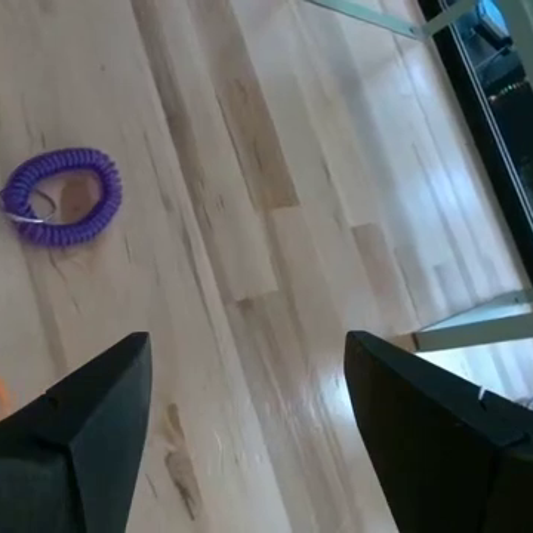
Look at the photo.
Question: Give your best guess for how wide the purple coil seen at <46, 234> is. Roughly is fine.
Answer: ~5 centimetres

